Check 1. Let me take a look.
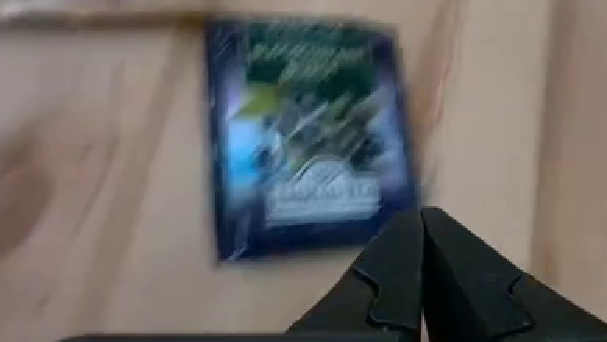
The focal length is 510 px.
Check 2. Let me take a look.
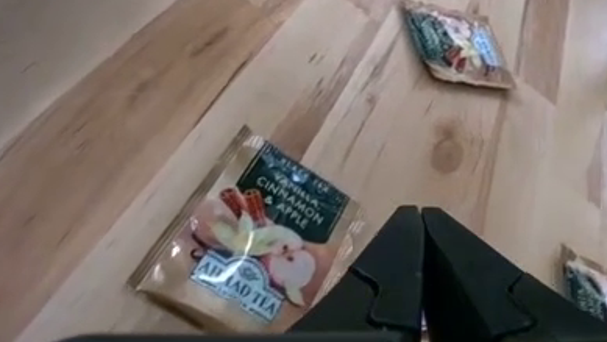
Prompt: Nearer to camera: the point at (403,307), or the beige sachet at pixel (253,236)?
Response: The point at (403,307) is closer.

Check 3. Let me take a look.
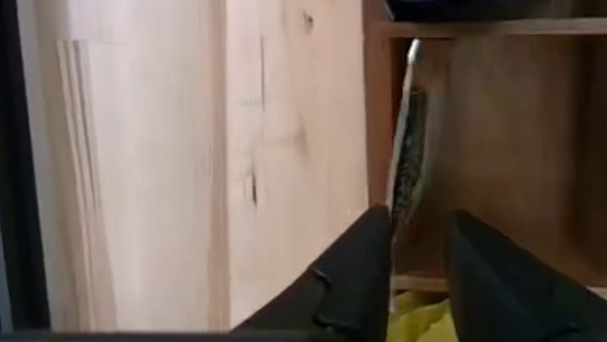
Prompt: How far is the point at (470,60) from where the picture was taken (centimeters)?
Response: 17.4cm, roughly.

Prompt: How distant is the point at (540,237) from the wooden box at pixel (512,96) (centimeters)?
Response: About 5.4cm, straight-line.

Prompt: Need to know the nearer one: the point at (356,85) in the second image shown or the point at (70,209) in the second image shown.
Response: The point at (70,209) in the second image shown is in front.

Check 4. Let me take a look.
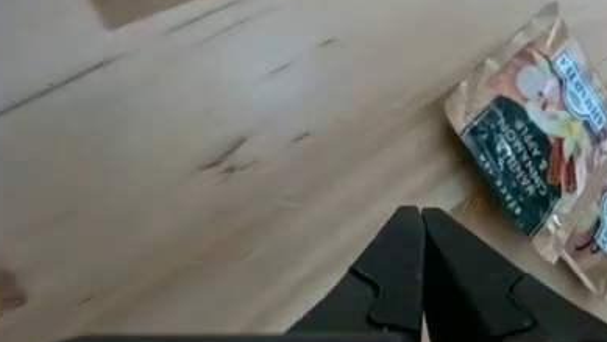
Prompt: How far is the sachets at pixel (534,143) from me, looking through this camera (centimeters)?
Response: Estimated at 16.9cm.

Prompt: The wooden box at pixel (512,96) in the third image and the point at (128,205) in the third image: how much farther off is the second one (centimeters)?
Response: The point at (128,205) in the third image is farther by 6.9cm.

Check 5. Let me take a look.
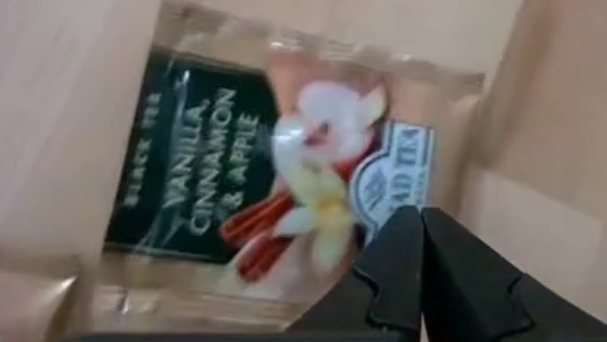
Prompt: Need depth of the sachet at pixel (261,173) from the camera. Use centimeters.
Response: Estimated at 11.1cm.

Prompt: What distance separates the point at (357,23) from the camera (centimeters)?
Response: Somewhere near 12.0cm.

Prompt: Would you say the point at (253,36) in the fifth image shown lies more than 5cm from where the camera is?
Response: yes

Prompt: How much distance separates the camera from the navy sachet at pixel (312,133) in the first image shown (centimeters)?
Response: Estimated at 15.2cm.

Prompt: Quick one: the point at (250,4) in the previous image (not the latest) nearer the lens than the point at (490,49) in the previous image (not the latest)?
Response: yes

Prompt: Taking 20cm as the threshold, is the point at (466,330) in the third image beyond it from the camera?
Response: no

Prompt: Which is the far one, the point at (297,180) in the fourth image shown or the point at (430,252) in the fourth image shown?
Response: The more distant is the point at (297,180) in the fourth image shown.

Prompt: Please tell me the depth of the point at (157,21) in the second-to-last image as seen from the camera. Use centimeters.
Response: Its depth is about 12.5cm.

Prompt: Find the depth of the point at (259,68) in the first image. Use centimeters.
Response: Looks like 15.5cm.

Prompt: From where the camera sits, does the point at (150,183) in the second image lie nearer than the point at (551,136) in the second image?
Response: yes

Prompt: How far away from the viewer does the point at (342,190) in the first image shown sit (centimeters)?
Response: I'd say 15.0cm.

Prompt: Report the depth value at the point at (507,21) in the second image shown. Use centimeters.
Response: The point at (507,21) in the second image shown sits about 35.3cm away.

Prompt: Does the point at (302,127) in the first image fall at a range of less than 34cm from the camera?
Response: yes

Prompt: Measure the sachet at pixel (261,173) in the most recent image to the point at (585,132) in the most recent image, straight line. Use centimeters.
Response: ~8.3cm

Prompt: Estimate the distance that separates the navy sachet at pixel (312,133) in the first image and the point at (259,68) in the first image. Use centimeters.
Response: Around 2.6cm.

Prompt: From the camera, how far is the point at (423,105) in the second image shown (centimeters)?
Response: Approximately 27.5cm.

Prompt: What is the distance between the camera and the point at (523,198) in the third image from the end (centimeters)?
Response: 17.8cm from the camera.

